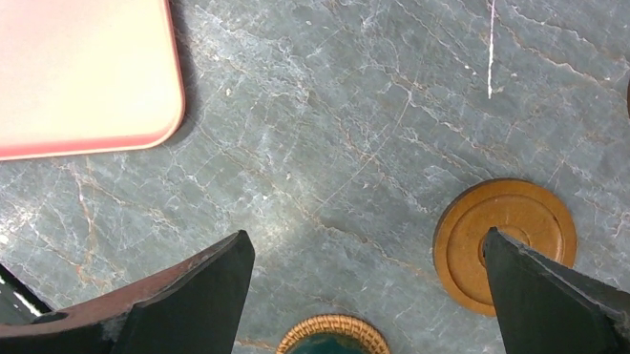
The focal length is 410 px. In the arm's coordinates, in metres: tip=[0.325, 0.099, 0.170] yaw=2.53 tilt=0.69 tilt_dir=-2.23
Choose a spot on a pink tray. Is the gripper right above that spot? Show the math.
Pink tray: at (77, 88)
Where the gripper would land: (360, 174)
Offset right in the picture ≈ -0.198 m
Offset up in the picture ≈ 0.063 m
Picture right, in the arm's axes = (cos(yaw), sin(yaw)) = (cos(2.53), sin(2.53)) = (-0.819, 0.574)
Picture up, in the arm's axes = (-sin(yaw), cos(yaw)) = (-0.574, -0.819)
Move = offset right × picture right + offset up × picture up = -0.198 × (-0.819, 0.574) + 0.063 × (-0.574, -0.819) = (0.126, -0.165) m
Target = tip + move = (0.325, 0.099) + (0.126, -0.165) = (0.451, -0.066) m
Distance to move = √(0.126² + (-0.165)²) = 0.208 m
Lined up (within 0.02 m)? 0.208 ≥ 0.02, so no
